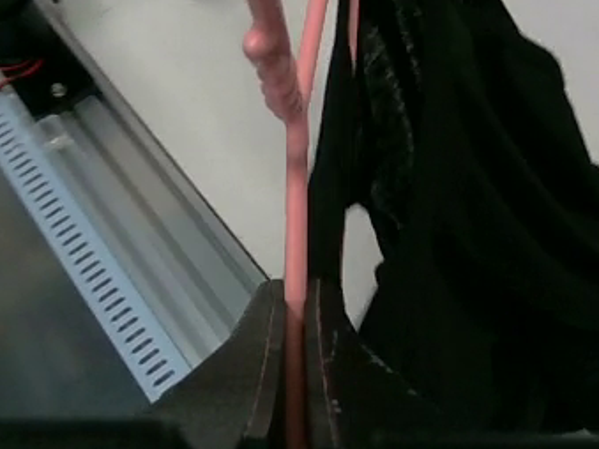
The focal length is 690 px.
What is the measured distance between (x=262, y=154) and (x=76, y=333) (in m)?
0.222

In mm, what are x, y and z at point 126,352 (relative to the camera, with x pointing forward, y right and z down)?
(545, -136, 101)

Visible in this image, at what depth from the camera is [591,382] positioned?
501 millimetres

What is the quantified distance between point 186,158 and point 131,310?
15.1cm

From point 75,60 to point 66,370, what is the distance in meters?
0.313

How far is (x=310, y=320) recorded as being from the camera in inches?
4.56

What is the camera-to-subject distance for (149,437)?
1.33 inches

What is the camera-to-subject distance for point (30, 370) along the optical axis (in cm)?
54.4

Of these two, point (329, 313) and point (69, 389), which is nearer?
point (329, 313)

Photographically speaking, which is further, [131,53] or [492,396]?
[131,53]

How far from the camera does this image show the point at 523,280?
0.512m

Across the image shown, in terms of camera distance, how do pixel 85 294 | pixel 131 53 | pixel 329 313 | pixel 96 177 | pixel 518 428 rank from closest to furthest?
pixel 518 428, pixel 329 313, pixel 85 294, pixel 96 177, pixel 131 53

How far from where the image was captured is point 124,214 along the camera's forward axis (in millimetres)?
606

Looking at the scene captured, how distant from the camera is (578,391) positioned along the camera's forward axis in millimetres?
501

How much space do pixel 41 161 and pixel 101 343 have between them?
0.194 m

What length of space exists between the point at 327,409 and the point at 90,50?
691 millimetres

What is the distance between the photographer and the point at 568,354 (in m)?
0.509

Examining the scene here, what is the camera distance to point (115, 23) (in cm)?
71.8

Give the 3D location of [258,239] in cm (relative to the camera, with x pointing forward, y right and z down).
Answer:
(58.7, -3.4, 1.3)

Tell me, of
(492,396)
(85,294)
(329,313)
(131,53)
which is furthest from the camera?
(131,53)

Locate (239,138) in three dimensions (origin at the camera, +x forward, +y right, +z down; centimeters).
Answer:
(63.9, -5.5, -8.0)

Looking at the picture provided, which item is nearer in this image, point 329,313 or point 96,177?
point 329,313

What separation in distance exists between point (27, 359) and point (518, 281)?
0.386 metres
